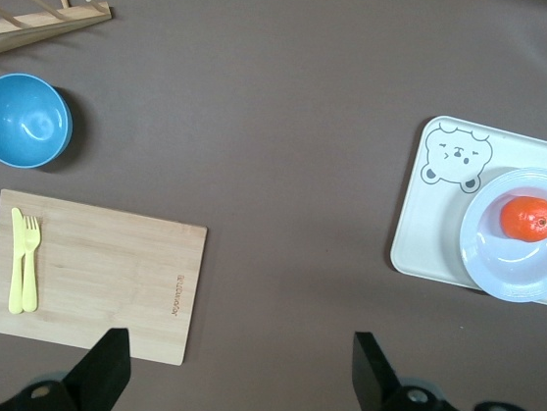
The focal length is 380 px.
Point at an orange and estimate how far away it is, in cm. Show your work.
Location: (529, 219)
Edges: (523, 240), (533, 197)
Apparent size = √((533 - 523)² + (240 - 197)²) = 44 px
Physical size ≈ 6.9 cm
Distance from the camera = focal length × physical size / apparent size = 380 × 6.9 / 44 = 59.6 cm
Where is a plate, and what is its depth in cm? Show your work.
Location: (514, 269)
Edges: (518, 170), (518, 301)
Apparent size = 301 - 170 = 131 px
Physical size ≈ 22.2 cm
Distance from the camera = focal length × physical size / apparent size = 380 × 22.2 / 131 = 64.4 cm
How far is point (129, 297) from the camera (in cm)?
62.2
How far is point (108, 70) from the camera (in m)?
0.595
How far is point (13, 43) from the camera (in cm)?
57.3
